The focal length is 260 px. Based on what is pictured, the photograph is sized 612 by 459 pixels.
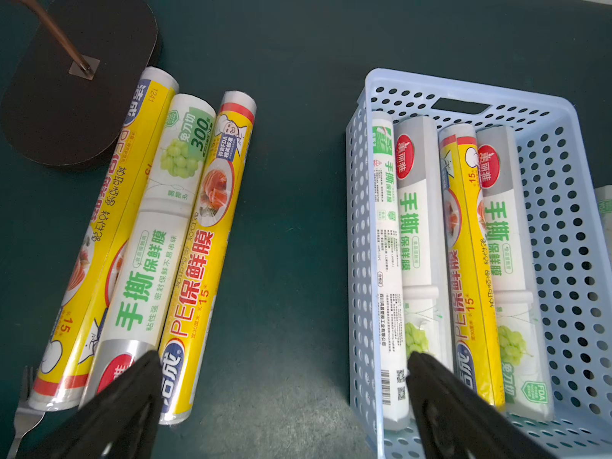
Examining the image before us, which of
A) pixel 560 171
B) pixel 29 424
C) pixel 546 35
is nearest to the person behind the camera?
pixel 29 424

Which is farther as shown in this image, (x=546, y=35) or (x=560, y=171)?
(x=546, y=35)

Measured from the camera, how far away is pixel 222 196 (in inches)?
9.96

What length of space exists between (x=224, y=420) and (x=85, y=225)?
0.237 m

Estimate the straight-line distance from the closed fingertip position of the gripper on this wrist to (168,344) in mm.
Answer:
177

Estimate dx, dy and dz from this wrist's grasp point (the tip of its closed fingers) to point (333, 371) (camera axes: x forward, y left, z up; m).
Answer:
(0.190, -0.035, -0.096)

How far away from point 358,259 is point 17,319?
1.113 feet

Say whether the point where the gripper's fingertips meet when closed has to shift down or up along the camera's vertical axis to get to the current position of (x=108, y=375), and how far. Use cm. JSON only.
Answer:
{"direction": "down", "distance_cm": 6.2}

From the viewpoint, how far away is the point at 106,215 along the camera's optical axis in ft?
0.744

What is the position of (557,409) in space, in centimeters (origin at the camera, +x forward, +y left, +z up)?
(30.5, -27.3, -18.4)

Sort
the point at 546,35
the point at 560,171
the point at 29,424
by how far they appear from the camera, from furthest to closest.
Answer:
1. the point at 546,35
2. the point at 560,171
3. the point at 29,424

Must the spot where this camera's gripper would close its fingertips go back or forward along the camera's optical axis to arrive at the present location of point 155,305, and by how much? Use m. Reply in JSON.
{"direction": "forward", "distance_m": 0.126}

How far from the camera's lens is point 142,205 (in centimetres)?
23.3

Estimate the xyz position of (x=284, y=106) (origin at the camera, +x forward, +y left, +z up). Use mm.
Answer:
(331, 28, 150)

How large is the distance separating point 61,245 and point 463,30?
0.618 m

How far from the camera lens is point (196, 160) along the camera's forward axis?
253 mm

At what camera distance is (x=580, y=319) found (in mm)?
294

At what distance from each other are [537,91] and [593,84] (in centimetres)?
12.0

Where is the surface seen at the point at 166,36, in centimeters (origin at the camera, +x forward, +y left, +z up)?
(31.4, 18.0, 23.2)

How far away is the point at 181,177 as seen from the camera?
242 mm

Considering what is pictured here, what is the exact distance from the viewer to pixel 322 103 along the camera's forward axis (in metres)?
0.343

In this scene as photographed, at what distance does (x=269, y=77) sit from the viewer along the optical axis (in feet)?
1.094

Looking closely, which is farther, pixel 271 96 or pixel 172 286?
pixel 271 96

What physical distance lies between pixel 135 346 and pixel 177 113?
8.16 inches

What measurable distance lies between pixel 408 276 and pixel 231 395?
21.5 centimetres

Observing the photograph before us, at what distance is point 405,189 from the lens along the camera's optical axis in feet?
0.989

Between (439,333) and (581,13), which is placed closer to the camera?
(439,333)
